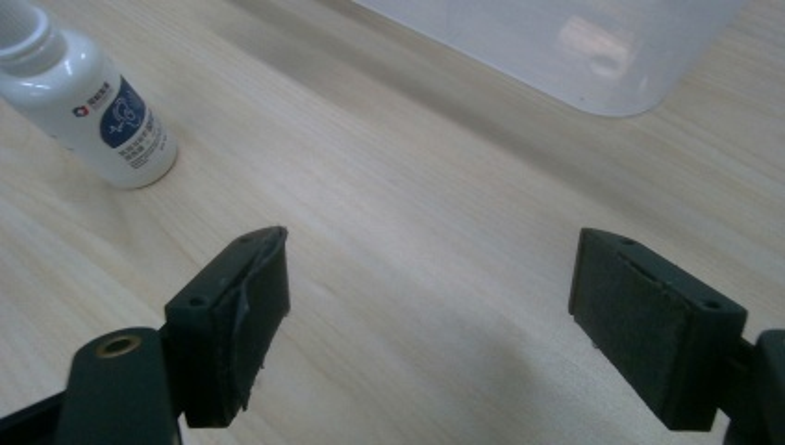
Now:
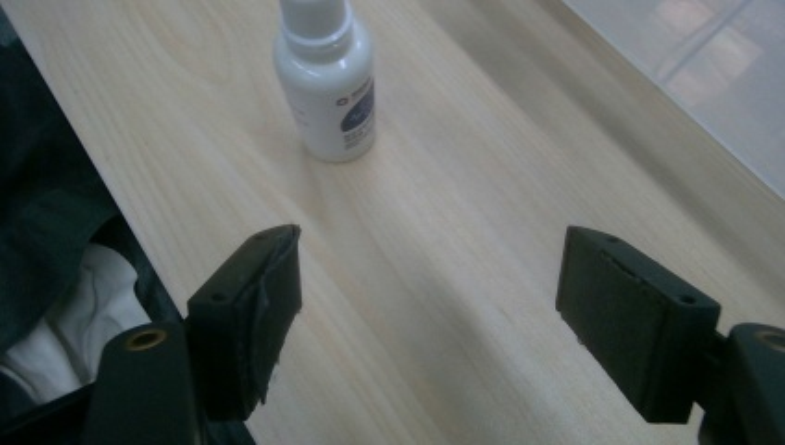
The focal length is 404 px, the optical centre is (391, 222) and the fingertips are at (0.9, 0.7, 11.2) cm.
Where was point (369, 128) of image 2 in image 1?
[153, 143]
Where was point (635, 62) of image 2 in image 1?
[422, 29]
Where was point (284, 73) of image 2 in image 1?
[10, 94]
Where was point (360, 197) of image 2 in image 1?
[170, 217]
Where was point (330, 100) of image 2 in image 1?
[65, 112]
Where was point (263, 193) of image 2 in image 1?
[68, 236]
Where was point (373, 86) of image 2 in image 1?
[133, 97]
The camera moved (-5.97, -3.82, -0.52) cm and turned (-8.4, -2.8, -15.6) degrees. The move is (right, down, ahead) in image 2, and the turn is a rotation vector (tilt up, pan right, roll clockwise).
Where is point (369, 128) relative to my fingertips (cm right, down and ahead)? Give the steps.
Same point in image 1: (153, 143)
Lens distortion: small
Without the rotation = (153, 143) rotated by (8.4, 2.8, 15.6) degrees = (206, 22)
Disparity in x = 206 - 369 = -163 px
Pixels from centre = 206 - 391 = -185 px
Depth = (focal length * move right - pixels from centre * move ahead) / disparity = (404 * (-5.97) - (-185) * (-0.52)) / (-163) = (-2411.88 - 96.2) / (-163) = -2508.08 / (-163) = 15.4 cm
Right of the camera = (x - centre x) * depth / focal length = (369 - 391) * 15.4 / 404 = -0.8 cm
Down from the camera = (y - centre y) * depth / focal length = (128 - 222) * 15.4 / 404 = -3.6 cm
From the fingertips = (right, down, depth) - fingertips = (-0.8, -3.6, 15.4) - (0.9, 0.7, 11.2) = (-1.7, -4.3, 4.2) cm
Between the fingers? no
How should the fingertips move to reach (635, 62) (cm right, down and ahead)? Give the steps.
Same point in image 1: (422, 29)
Lens distortion: small
Without the rotation = (422, 29) rotated by (8.4, 2.8, 15.6) degrees = (509, -31)
Disparity in x = 509 - 635 = -126 px
Pixels from centre = 509 - 391 = 118 px
Depth = (focal length * move right - pixels from centre * move ahead) / disparity = (404 * (-5.97) - 118 * (-0.52)) / (-126) = (-2411.88 - (-61.36)) / (-126) = -2350.52 / (-126) = 18.7 cm
Right of the camera = (x - centre x) * depth / focal length = (635 - 391) * 18.7 / 404 = 11.3 cm
Down from the camera = (y - centre y) * depth / focal length = (62 - 222) * 18.7 / 404 = -7.4 cm
From the fingertips = (right, down, depth) - fingertips = (11.3, -7.4, 18.7) - (0.9, 0.7, 11.2) = (10.4, -8.1, 7.5) cm
Between the fingers? no
